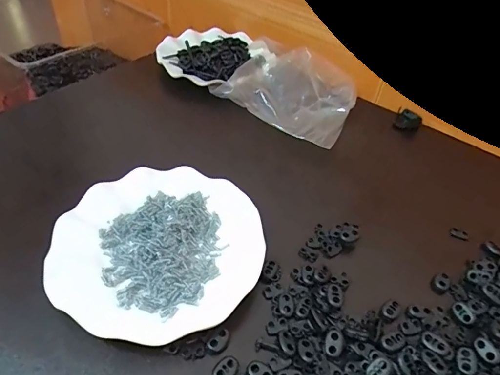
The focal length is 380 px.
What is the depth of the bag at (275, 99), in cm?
55.4
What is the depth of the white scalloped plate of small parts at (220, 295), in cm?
34.7
